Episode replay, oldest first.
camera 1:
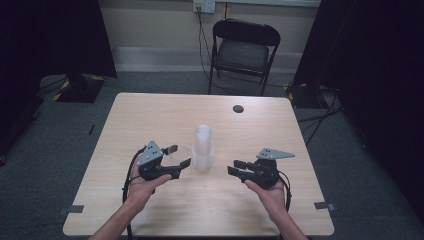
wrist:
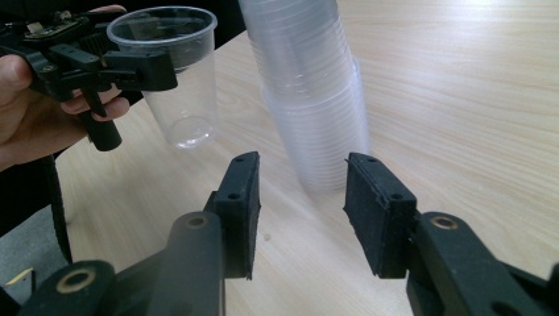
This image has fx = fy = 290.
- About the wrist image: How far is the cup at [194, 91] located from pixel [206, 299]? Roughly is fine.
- About 7 in.
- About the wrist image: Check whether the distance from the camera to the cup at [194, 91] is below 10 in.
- Yes
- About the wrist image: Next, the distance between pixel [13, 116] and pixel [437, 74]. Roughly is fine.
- Around 15 in, point to point.
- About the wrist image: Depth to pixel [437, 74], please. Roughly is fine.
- Roughly 12 in.
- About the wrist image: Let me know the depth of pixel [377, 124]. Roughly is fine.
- Roughly 11 in.
